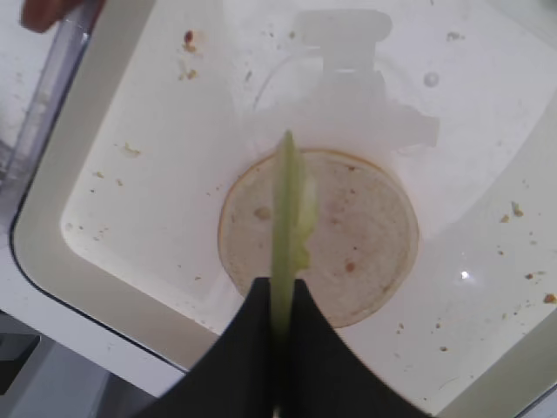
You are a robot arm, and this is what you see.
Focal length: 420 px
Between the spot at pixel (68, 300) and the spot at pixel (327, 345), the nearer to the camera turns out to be the spot at pixel (327, 345).
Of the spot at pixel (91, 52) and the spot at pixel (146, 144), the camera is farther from the spot at pixel (146, 144).
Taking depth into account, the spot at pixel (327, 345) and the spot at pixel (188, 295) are 16 cm apart.
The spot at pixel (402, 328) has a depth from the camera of 22 cm.
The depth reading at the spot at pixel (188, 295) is 23 cm.
